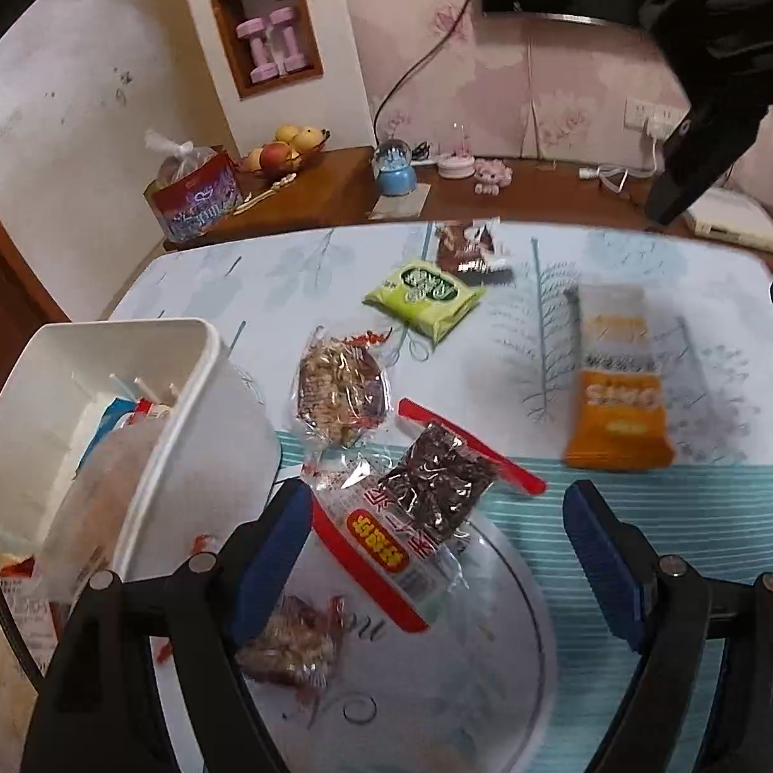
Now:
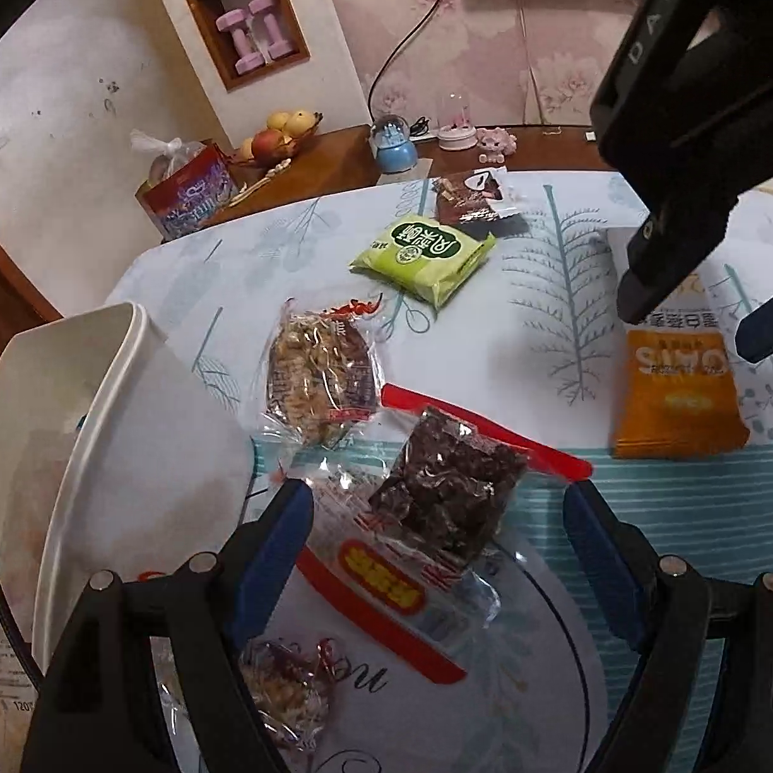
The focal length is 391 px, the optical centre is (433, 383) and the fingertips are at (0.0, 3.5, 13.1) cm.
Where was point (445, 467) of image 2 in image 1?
[439, 466]
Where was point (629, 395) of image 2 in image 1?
[580, 420]
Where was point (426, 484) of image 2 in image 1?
[423, 476]
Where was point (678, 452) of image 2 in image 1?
[615, 465]
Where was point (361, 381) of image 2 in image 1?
[376, 396]
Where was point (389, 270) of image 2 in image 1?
[397, 307]
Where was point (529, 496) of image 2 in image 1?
[495, 492]
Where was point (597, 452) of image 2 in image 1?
[552, 462]
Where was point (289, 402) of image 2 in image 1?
[318, 410]
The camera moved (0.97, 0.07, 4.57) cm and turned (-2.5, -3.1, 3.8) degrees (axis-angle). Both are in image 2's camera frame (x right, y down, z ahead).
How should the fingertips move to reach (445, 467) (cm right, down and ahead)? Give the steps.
In image 1: (439, 466)
Lens distortion: small
Corrected for the turn = (439, 466) rotated by (2.5, 3.1, -3.8) degrees = (465, 447)
Shift in x = 465 − 445 = 20 px
Pixels from centre = 465 − 433 = 32 px
Depth = (focal length × move right − pixels from centre × move ahead) / shift = (391 × 0.97 − 32 × 4.57) / 20 = (379.27 − 146.24) / 20 = 233.03 / 20 = 11.7 cm
Right of the camera = (x − centre x) × depth / focal length = (445 − 433) × 11.7 / 391 = 0.4 cm
Down from the camera = (y − centre y) × depth / focal length = (467 − 383) × 11.7 / 391 = 2.5 cm
Offset = (right, down, depth) − fingertips = (0.4, 2.5, 11.7) − (0.0, 3.5, 13.1) = (0.4, -1.0, -1.4) cm
If I closed now, would that point be between the fingertips? maybe
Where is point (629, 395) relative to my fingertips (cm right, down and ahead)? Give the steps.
In image 1: (580, 420)
Lens distortion: too large to triangulate
Depth by eye ≈ 12.6 cm
Right of the camera ≈ 6.9 cm
Down from the camera ≈ 0.4 cm
Offset = (right, down, depth) − fingertips = (6.9, 0.4, 12.6) − (0.0, 3.5, 13.1) = (6.9, -3.1, -0.5) cm
If I closed now, would that point be between the fingertips? no
